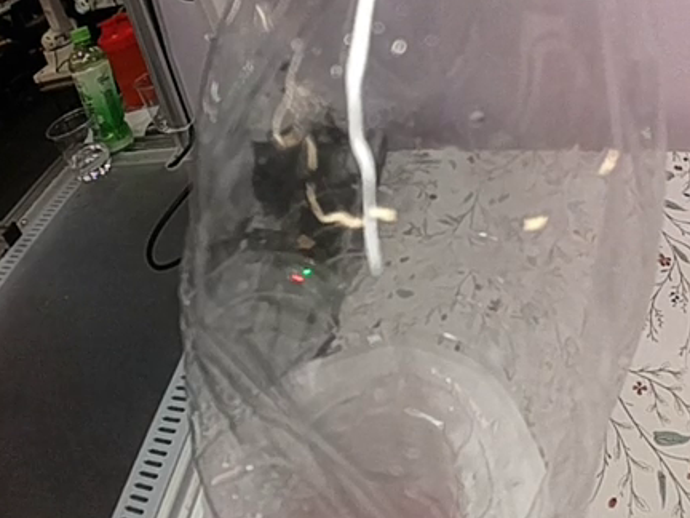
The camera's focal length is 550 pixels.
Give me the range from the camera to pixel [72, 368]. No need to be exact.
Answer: around 51 cm
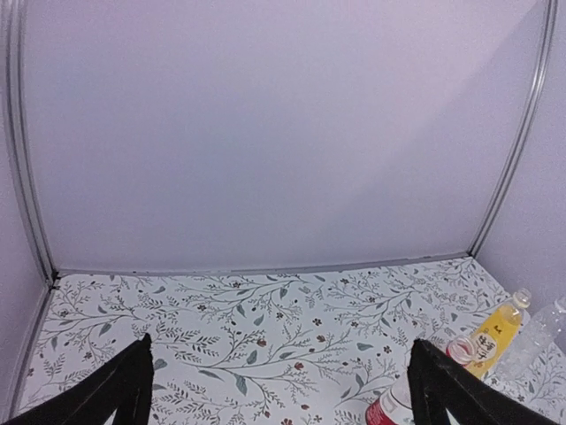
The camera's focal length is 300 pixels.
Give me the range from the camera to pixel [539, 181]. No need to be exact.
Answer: around 64 cm
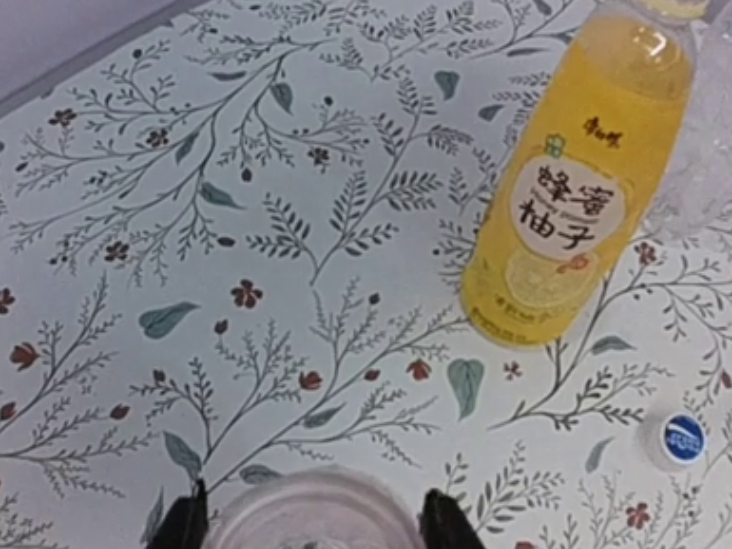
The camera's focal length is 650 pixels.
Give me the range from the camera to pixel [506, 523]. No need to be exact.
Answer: around 29 cm
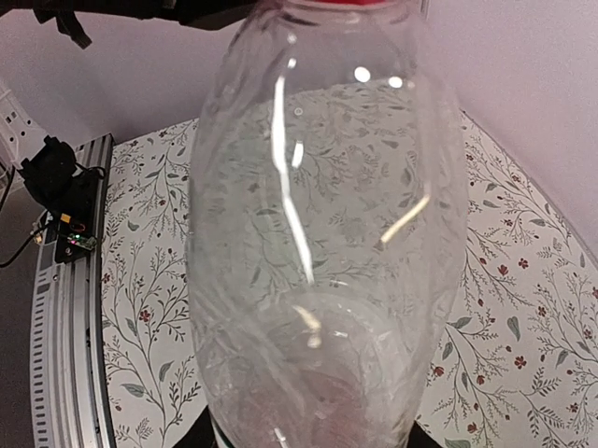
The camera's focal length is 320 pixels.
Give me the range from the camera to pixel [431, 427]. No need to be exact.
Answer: around 26 cm
